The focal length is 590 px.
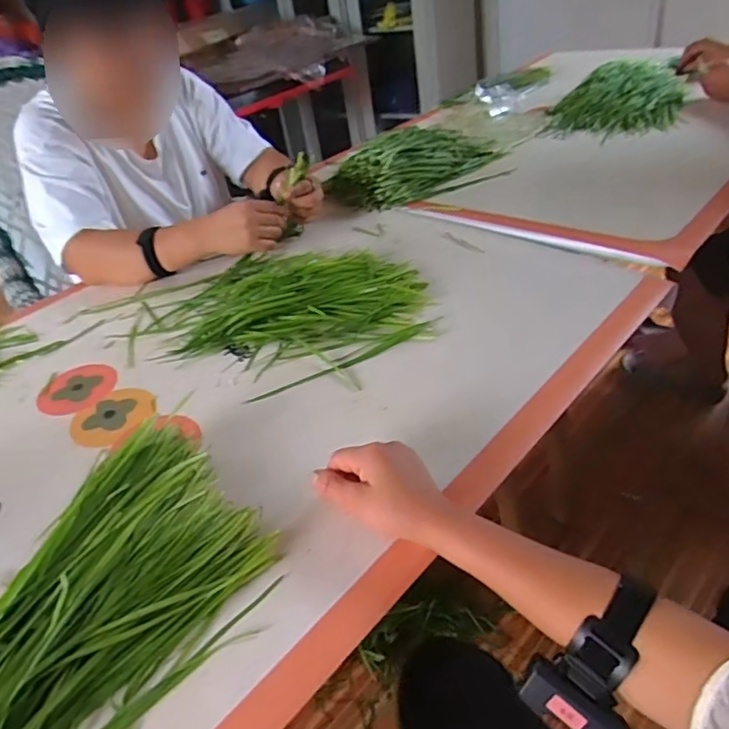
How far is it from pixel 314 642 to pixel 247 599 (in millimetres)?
64

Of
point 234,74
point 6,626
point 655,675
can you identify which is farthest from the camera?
point 234,74

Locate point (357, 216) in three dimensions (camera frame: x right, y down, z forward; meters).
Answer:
(-0.011, -0.255, 1.017)

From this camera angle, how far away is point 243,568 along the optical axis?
47.3 cm

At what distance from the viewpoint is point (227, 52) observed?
2335 millimetres

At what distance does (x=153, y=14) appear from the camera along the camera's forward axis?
91.8 centimetres

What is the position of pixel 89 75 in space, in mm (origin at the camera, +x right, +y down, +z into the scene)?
(-434, -456, 933)

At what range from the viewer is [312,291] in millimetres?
773

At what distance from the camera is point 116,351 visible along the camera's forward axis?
774 mm

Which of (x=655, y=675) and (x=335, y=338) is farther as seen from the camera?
(x=335, y=338)

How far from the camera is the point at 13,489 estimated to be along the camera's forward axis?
1.951 feet

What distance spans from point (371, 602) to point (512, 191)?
904 mm

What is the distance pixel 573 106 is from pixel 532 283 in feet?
2.07

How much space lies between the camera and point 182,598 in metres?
0.45

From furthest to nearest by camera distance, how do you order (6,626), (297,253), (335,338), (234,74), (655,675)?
(234,74) > (297,253) > (335,338) > (6,626) > (655,675)

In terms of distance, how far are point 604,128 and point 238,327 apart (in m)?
0.85

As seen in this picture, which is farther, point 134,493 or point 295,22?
point 295,22

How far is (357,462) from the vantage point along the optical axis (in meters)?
0.49

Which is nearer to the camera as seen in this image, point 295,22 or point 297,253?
point 297,253

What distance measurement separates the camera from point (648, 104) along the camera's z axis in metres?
1.16

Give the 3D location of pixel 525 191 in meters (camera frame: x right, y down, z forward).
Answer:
(0.305, -0.327, 1.119)

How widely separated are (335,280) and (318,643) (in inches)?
18.84

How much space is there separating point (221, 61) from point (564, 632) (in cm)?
243.3
